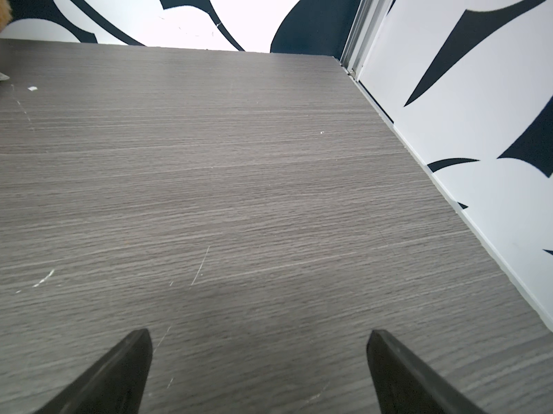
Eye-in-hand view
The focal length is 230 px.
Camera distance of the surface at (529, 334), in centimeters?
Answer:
17 centimeters
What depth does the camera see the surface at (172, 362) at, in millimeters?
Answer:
121 millimeters
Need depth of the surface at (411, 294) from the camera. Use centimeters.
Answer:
17 centimeters
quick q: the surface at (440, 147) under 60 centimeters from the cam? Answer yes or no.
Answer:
Yes
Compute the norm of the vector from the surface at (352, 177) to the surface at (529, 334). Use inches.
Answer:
7 inches
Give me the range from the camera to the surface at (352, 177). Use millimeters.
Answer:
240 millimeters
